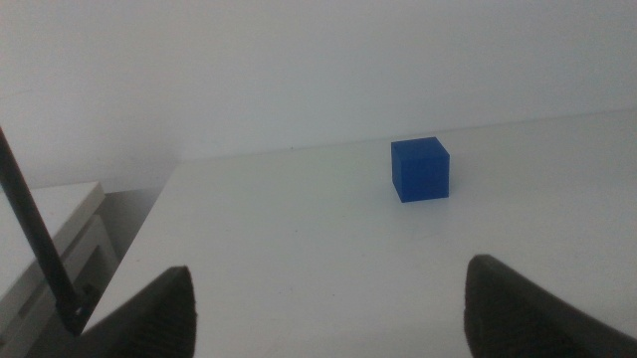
- With 700mm more along my pointing direction, would I still be short of the blue cube at x=419, y=154? True or false?
- false
- What's the forward offset of the thin dark rod at x=14, y=184 from the fingertips along the tool axis (millimetres)?
- 296mm
- Which side would I find the thin dark rod at x=14, y=184 on relative to my fingers, left or right?
- left
- right of the claw: the blue cube at x=419, y=154? True or false?
- true
